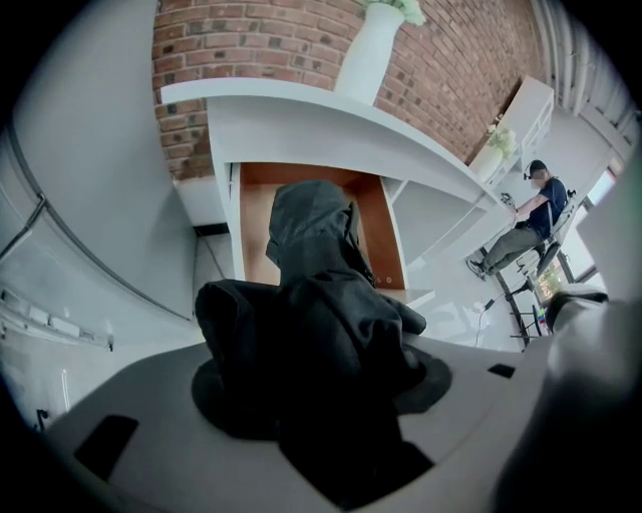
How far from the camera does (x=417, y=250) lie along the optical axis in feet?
2.473

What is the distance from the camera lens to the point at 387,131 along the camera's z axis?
161 millimetres

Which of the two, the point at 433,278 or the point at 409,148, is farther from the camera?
the point at 433,278

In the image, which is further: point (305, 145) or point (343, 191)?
point (343, 191)

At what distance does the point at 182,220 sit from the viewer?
1.842ft

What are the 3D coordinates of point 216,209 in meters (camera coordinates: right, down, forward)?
(-0.561, -0.233, 0.689)

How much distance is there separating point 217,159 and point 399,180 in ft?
1.009

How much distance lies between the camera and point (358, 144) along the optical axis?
0.174m

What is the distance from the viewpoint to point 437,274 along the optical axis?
110.7 centimetres

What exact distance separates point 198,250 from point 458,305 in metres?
2.033

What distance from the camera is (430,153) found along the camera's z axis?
0.686 feet

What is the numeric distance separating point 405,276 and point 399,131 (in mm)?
248

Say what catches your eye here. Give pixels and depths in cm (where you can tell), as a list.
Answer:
- umbrella (321, 302)
- drawer (258, 234): 28.3 cm
- seated person (527, 224)

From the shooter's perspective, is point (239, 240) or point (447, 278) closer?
point (239, 240)

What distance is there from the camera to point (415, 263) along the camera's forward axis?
1.037 metres

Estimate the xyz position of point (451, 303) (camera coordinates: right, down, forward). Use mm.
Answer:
(1130, 431, 1055)

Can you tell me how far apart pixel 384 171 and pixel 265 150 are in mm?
192

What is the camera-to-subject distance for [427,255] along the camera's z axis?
1000 millimetres
